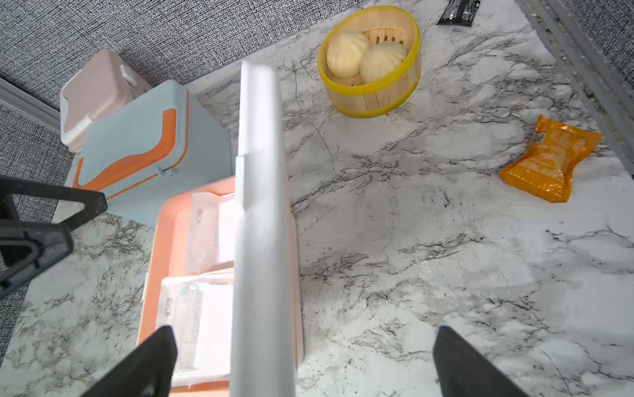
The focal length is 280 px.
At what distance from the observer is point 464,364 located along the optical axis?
3.46 inches

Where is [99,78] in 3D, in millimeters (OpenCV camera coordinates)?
(-457, -234, 551)

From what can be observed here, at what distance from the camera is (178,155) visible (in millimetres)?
400

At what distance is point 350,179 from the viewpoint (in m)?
0.437

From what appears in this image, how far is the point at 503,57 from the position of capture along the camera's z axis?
1.401 feet

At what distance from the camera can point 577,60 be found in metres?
0.404

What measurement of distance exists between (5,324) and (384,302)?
844 millimetres

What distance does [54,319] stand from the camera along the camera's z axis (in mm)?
551

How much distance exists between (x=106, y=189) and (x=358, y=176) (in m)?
0.383

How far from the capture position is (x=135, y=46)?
0.627 metres

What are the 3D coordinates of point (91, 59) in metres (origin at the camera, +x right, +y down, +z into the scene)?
(-0.511, -0.293, 0.592)

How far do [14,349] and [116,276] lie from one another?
275 millimetres

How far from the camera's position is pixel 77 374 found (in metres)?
0.483

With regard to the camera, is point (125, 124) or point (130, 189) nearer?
point (130, 189)

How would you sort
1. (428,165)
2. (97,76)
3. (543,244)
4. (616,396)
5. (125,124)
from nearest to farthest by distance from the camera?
(616,396) → (543,244) → (428,165) → (125,124) → (97,76)

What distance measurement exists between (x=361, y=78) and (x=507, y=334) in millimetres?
370

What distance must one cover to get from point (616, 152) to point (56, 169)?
1191mm

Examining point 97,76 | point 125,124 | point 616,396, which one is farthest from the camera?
point 97,76

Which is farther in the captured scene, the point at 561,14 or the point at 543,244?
the point at 561,14

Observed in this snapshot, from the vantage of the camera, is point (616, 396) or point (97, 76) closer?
point (616, 396)

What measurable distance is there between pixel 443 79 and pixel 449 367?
17.67 inches

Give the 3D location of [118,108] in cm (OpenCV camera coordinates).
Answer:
(-35.7, -15.0, 47.5)

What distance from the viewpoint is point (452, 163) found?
0.394 metres
